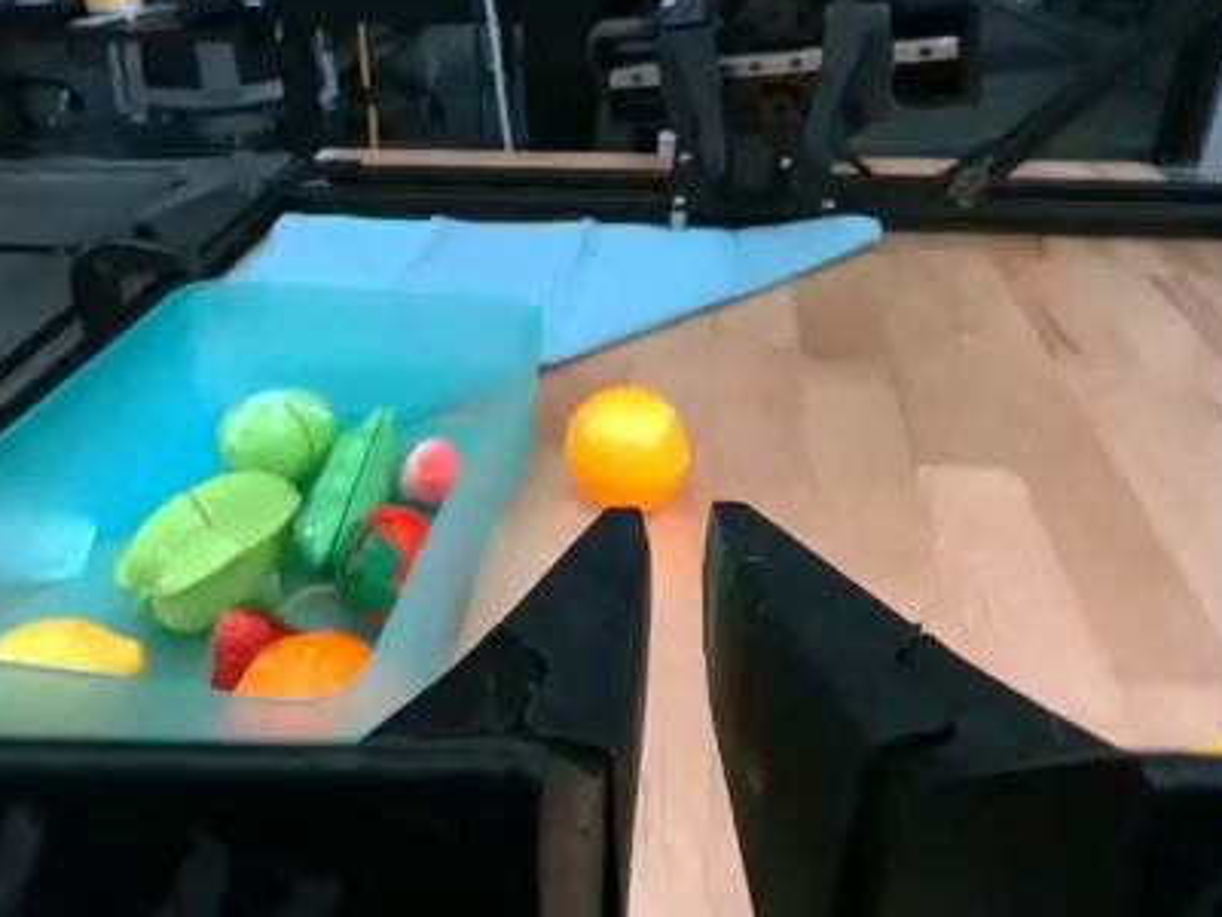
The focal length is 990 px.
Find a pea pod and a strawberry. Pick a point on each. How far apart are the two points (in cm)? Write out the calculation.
Pea pod: pixel (355, 475), depth ≈ 41.8 cm
Strawberry: pixel (248, 631), depth ≈ 33.8 cm
Offset in the image plane ≈ 4.9 cm
Depth offset = 41.8 − 33.8 = 8.0 cm
Distance = √(offset in the image plane² + depth offset²) = √(4.9² + 8.0²) = 9.4 cm
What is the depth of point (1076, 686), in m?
0.35
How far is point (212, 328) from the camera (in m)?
0.50
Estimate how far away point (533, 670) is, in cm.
6.8
